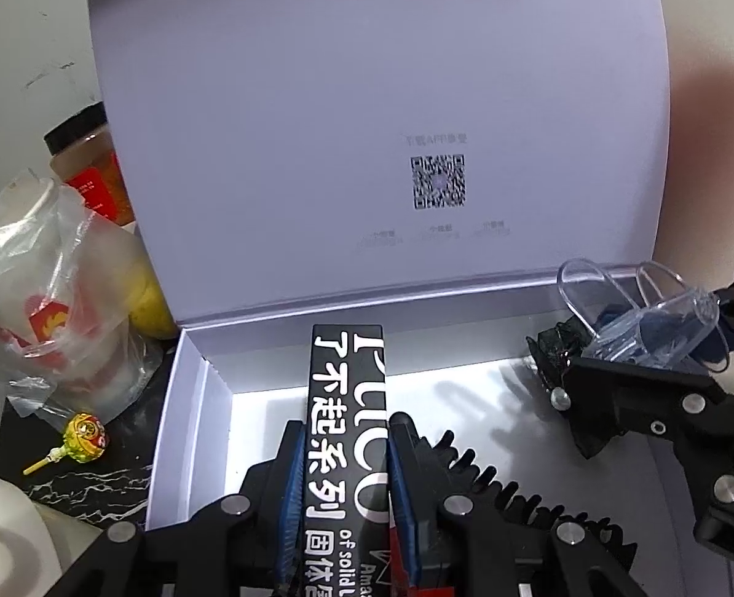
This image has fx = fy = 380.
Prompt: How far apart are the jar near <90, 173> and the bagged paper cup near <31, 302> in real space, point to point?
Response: 15.2 cm or so.

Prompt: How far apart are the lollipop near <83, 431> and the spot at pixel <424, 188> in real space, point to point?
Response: 20.7 cm or so.

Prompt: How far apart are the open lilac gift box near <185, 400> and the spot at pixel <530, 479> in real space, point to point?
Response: 15.4 cm or so.

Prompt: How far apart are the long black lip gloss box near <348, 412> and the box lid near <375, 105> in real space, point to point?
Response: 9.8 cm or so.

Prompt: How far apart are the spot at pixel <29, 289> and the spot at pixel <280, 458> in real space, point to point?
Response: 13.9 cm or so.

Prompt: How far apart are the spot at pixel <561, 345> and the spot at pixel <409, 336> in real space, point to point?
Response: 7.2 cm or so.

